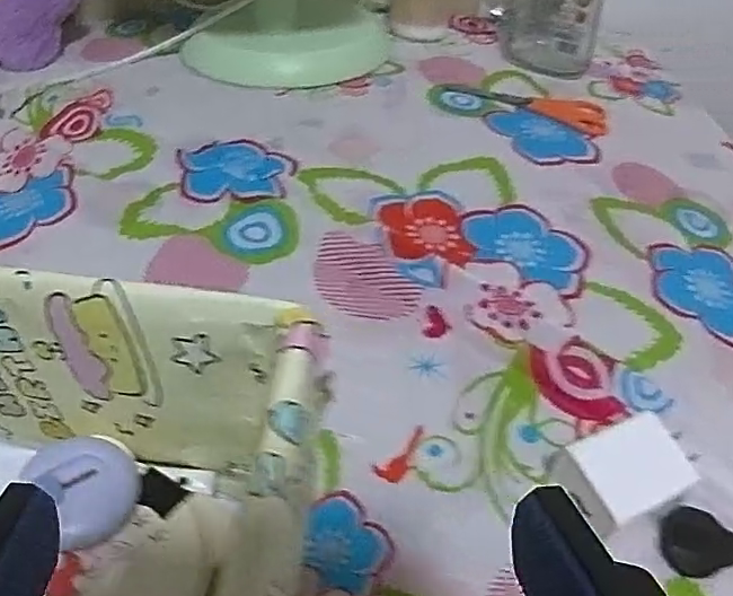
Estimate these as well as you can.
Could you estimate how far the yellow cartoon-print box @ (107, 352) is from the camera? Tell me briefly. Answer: 0.197 m from the camera.
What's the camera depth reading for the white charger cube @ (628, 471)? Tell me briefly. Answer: Roughly 0.242 m from the viewpoint.
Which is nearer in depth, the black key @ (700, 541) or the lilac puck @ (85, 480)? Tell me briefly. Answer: The lilac puck is the nearer one.
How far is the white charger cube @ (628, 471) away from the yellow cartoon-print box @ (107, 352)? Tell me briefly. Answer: Looks like 0.188 m.
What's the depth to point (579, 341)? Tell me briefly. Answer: 0.316 m or so.
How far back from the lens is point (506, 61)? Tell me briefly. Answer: Looks like 0.563 m.
